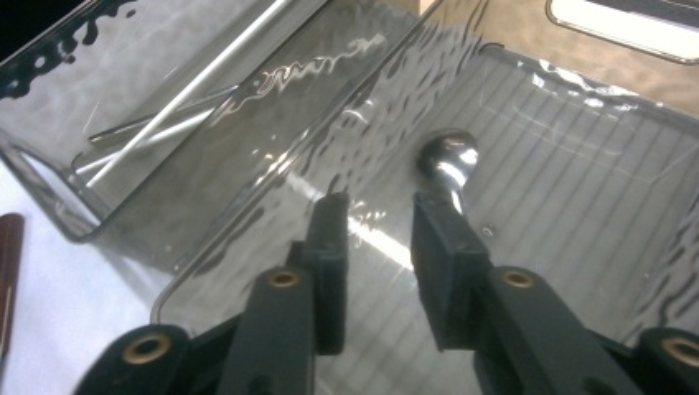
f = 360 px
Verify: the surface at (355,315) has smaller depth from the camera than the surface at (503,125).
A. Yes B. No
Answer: A.
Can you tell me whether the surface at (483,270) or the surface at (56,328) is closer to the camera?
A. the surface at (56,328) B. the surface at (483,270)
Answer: B.
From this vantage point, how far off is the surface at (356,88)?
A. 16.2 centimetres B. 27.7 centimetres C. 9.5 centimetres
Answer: A.
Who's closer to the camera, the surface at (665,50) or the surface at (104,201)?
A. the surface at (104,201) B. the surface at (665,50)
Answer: B.
